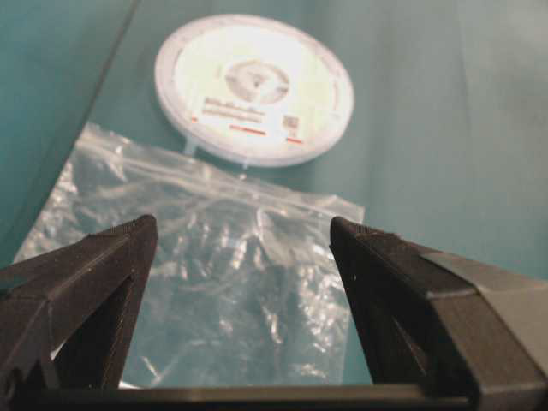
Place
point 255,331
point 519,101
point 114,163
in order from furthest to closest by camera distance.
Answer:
point 519,101
point 114,163
point 255,331

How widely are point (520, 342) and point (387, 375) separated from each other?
2.24 inches

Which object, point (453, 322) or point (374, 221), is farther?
point (374, 221)

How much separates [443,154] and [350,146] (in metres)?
0.084

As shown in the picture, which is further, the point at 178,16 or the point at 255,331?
the point at 178,16

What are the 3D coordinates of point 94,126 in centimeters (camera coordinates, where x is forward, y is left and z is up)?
(40.8, 12.7, 5.7)

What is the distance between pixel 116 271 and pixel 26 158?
0.300m

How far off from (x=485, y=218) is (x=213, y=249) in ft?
0.727

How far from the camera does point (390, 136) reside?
46.4cm

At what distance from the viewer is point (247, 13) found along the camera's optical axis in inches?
20.41

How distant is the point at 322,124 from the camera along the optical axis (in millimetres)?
447

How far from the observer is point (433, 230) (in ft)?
1.369

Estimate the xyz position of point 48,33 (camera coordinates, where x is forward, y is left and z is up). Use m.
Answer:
(0.453, 0.180, 0.140)

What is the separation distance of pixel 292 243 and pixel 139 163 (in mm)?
125

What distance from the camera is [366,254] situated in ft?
0.401

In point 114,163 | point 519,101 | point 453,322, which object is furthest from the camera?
point 519,101

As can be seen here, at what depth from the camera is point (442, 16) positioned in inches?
22.88

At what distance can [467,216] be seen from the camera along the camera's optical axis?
432 mm

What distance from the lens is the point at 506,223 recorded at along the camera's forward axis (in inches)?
17.18

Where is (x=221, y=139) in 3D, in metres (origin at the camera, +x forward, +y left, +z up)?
(0.418, 0.033, 0.048)

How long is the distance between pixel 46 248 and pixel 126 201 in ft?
0.200

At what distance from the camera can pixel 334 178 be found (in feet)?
1.398

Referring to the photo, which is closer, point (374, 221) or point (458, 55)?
point (374, 221)
